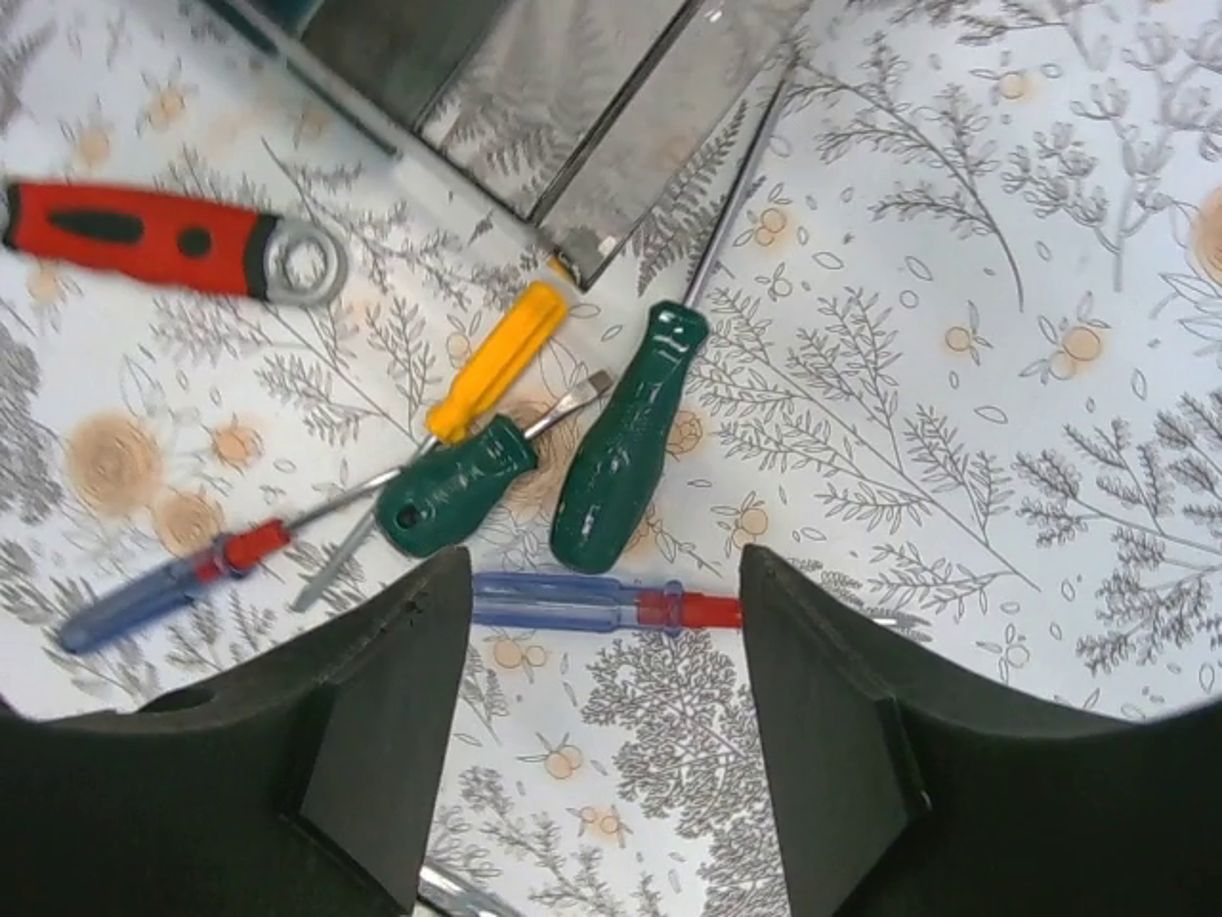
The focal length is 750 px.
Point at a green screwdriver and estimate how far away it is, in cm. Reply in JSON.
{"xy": [613, 478], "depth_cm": 25.4}
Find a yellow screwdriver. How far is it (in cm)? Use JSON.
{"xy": [520, 335], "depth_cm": 26.4}
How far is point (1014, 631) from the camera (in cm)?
26.9
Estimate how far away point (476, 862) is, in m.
0.29
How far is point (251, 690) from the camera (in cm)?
7.7
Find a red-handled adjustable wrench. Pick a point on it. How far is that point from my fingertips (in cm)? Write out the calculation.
Where the fingertips would meet: at (604, 563), depth: about 14.9 cm
Red-handled adjustable wrench: at (172, 239), depth: about 27.8 cm
Forward = object depth - fingertip depth = 27.8 - 14.9 = 12.9 cm
Right of the fingertips: about -16.3 cm
Down from the fingertips: about -10.4 cm
Distance = sqrt(forward^2 + right^2 + down^2) = sqrt(12.9^2 + (-16.3)^2 + (-10.4)^2) = 23.2 cm
